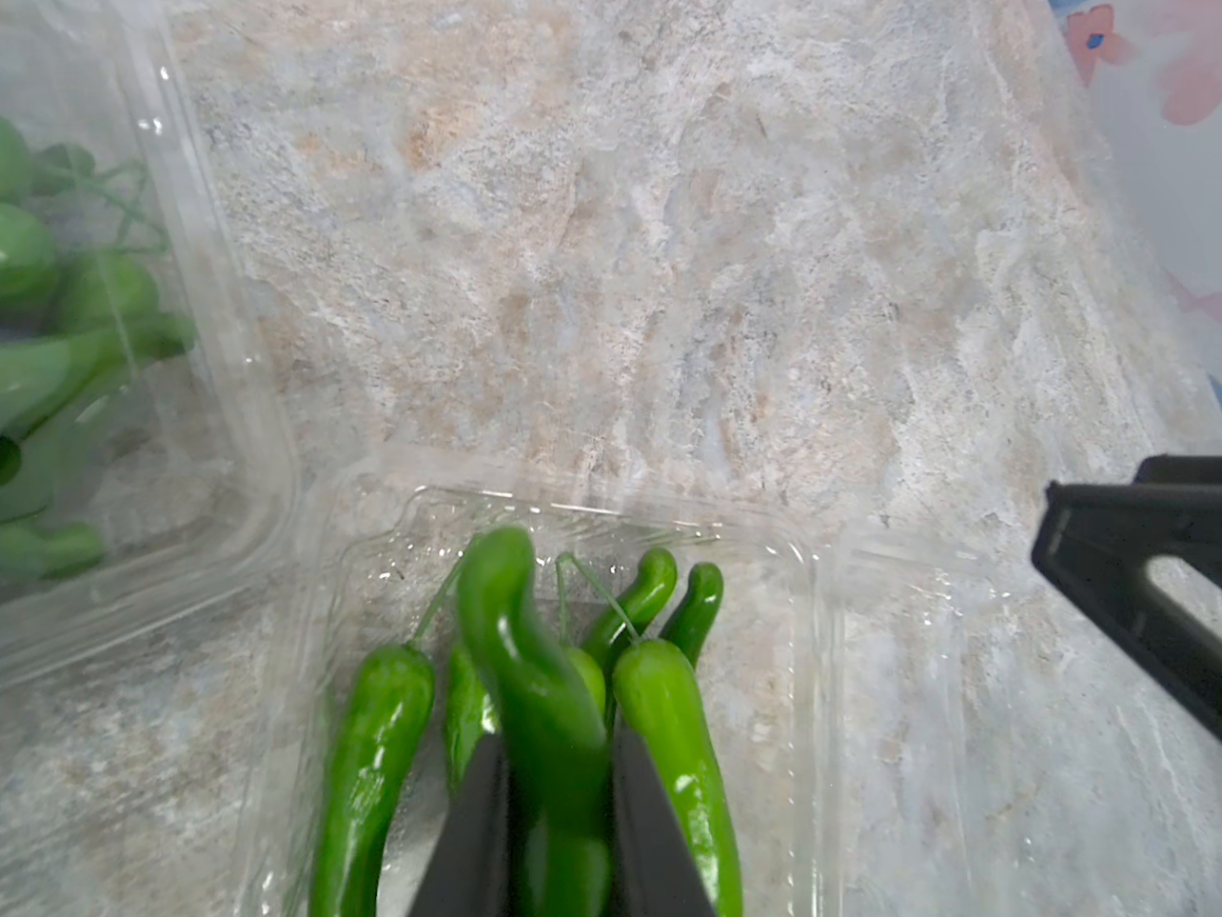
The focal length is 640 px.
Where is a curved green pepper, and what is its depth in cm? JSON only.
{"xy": [393, 692], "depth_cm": 16.0}
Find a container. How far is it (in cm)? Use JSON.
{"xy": [6, 18], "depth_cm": 17.3}
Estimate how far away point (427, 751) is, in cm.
17.7
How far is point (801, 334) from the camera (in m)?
0.243
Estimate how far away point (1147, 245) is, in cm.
34.8
